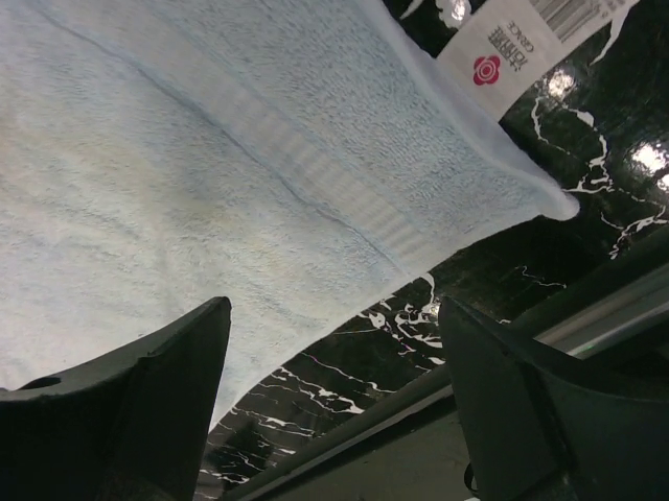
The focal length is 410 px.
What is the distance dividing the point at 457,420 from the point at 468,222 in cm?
17.2

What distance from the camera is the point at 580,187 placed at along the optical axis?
0.156m

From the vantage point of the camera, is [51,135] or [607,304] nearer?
[51,135]

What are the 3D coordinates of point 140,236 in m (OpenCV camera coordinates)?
(-0.097, -0.009, 0.199)

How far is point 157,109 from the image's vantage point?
6.04 inches

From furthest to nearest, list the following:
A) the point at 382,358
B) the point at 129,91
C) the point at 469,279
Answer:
the point at 382,358
the point at 469,279
the point at 129,91

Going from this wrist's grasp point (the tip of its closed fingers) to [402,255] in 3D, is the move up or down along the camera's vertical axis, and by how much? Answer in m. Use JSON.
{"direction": "up", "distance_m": 0.019}

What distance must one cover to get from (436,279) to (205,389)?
0.118 metres

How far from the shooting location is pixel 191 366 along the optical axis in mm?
111

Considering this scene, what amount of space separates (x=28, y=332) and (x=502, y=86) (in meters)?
0.315

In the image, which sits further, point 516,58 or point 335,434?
point 335,434

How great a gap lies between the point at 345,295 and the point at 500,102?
0.116 m

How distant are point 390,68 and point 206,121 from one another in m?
0.071

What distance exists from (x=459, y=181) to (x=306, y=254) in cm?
7.7

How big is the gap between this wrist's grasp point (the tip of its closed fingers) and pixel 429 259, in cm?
6.1

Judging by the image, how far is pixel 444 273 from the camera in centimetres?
19.4

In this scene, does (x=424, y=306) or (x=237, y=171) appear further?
(x=424, y=306)

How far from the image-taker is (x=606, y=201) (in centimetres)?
15.9

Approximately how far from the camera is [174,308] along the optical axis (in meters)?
0.235

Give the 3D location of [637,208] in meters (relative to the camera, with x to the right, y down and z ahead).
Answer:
(0.117, -0.018, 0.159)

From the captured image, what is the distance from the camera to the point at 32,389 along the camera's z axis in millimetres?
71

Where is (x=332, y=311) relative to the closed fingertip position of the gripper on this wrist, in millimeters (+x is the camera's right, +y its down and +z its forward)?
(-1, 11, 72)

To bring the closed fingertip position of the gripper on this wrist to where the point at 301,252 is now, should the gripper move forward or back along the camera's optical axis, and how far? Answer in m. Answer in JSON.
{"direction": "forward", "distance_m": 0.045}

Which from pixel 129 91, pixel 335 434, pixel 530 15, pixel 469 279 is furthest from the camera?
pixel 335 434

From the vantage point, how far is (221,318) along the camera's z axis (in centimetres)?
13.8

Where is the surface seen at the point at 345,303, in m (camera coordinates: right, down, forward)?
(0.004, 0.025, 0.216)

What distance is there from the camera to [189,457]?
110 millimetres
